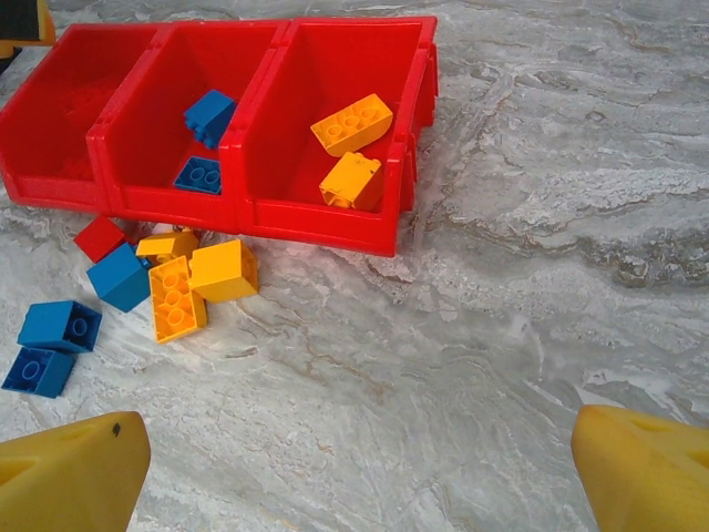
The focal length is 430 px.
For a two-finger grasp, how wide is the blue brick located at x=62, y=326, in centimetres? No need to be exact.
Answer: Around 4 cm
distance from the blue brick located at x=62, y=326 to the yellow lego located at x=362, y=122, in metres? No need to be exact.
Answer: Around 0.28 m
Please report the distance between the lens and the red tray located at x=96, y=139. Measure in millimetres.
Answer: Around 329 mm
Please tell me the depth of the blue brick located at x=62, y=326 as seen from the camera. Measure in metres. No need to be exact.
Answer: Around 0.31 m
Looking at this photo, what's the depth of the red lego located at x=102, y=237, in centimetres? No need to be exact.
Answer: Around 35 cm
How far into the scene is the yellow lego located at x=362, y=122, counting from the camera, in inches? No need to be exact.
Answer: Around 14 in
